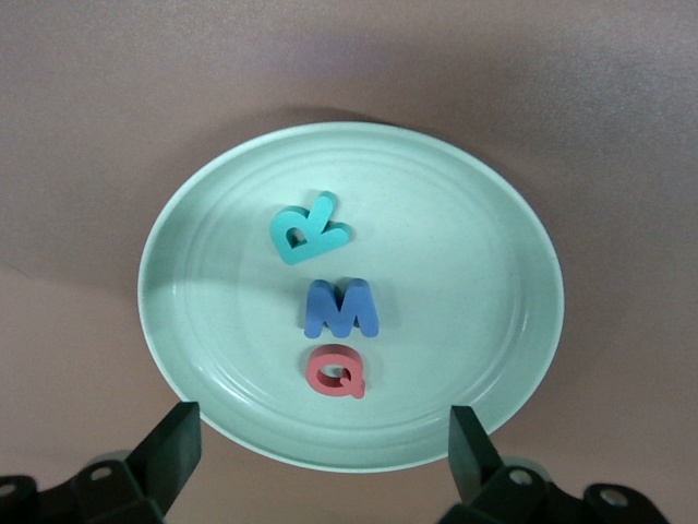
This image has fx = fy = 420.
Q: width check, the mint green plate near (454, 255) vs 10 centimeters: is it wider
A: yes
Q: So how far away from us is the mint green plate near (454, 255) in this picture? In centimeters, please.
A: That's 20.5 centimeters.
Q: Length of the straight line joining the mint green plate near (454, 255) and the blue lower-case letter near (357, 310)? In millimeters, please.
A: I'd say 55 millimeters.
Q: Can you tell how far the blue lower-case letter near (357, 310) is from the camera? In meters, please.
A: It's roughly 0.213 meters from the lens.
